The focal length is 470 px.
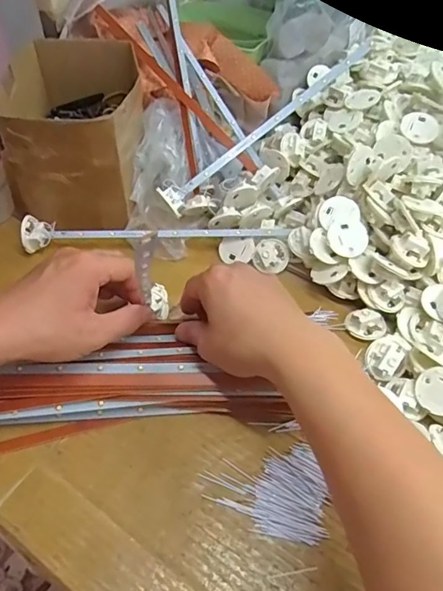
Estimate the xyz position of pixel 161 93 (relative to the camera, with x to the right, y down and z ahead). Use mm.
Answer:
(-70, -238, 548)

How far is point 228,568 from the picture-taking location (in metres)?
0.32

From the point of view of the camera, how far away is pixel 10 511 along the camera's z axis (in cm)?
33.7

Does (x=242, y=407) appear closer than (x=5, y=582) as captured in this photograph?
Yes

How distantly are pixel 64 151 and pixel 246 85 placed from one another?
0.25m

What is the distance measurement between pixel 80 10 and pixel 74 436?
0.47 m

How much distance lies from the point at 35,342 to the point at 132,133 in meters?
0.26

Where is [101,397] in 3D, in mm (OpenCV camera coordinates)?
(-97, 83, 378)

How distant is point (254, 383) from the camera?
0.38 m

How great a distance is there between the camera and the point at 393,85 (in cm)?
52.9

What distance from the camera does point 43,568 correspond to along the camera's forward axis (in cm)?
31.4

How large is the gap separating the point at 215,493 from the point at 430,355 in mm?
211

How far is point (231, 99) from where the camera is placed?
594mm

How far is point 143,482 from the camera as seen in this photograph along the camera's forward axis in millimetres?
354

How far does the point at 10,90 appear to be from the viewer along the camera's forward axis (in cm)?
48.4

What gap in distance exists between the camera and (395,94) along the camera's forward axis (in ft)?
1.71

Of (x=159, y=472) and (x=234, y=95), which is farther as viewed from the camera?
(x=234, y=95)

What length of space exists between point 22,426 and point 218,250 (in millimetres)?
257

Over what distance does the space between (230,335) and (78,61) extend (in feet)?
1.49

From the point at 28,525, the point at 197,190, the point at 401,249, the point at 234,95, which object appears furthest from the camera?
the point at 234,95

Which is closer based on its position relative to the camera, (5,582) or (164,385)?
(164,385)

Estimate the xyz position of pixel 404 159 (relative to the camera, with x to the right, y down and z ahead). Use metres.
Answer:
(0.185, -0.137, 0.469)

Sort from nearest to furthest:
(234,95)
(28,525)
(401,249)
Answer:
(28,525), (401,249), (234,95)
